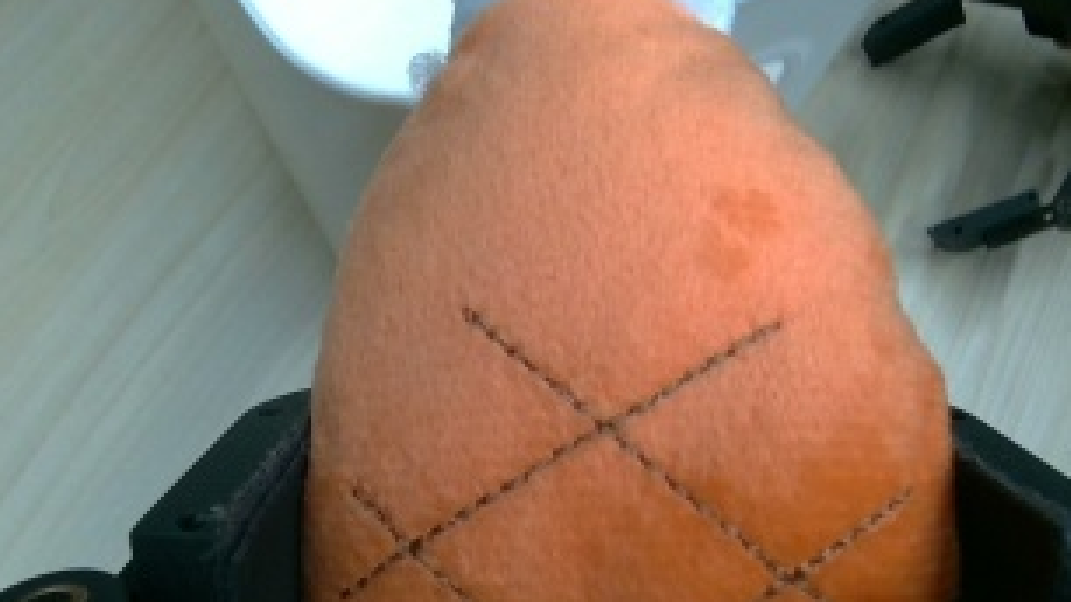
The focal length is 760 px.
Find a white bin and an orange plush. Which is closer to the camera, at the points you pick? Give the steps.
White bin: at (344, 103), depth ≈ 15.6 cm
Orange plush: at (631, 530), depth ≈ 6.8 cm
Compare the depths: 6.8 < 15.6
Answer: orange plush
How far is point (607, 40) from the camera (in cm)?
7.9
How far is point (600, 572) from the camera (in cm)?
6.9
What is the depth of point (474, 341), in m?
0.071
